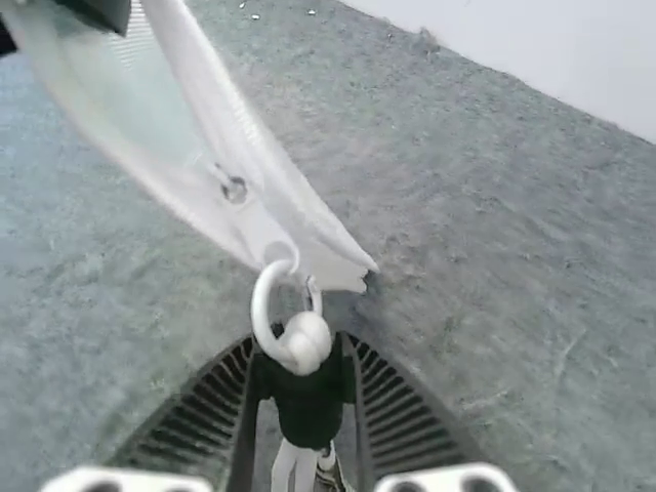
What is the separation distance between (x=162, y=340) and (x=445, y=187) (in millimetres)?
234

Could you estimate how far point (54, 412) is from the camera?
25.7 centimetres

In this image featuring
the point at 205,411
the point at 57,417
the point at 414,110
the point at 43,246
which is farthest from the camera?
the point at 414,110

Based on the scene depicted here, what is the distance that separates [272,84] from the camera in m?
0.455

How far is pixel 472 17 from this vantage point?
0.498m

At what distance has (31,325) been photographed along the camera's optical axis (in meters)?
0.291

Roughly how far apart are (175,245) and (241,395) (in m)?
0.253

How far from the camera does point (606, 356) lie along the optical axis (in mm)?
277

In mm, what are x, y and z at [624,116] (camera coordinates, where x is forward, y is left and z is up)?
(434, -269, 122)

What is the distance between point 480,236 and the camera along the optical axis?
0.335 meters

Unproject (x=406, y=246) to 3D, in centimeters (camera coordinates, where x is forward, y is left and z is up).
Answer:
(32.9, -4.9, 0.0)

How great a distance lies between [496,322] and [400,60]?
306 mm

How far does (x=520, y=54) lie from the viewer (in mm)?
479

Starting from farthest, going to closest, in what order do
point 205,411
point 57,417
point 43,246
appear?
point 43,246, point 57,417, point 205,411

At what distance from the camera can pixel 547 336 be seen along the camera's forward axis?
285 mm

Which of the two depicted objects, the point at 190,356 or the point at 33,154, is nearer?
the point at 190,356

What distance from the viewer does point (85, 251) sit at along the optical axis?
1.078 ft

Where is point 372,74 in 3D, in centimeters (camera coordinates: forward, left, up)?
(46.5, -3.5, 17.3)

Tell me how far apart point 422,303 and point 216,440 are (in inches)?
8.93

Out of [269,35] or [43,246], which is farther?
[269,35]

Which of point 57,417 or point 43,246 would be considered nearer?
point 57,417

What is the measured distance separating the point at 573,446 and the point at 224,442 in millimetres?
227

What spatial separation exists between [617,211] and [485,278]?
12.7 centimetres
